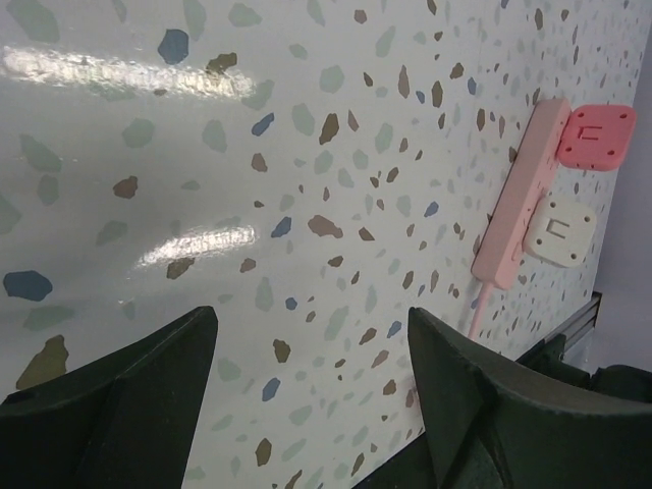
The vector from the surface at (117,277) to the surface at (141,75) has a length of 9 cm.
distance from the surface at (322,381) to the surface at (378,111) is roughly 19 cm
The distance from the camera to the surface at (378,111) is 26 cm.
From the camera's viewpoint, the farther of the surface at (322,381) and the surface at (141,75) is the surface at (322,381).
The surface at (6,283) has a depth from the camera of 15 cm.
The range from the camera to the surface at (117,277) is 17 cm.
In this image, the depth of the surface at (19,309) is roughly 15 cm.
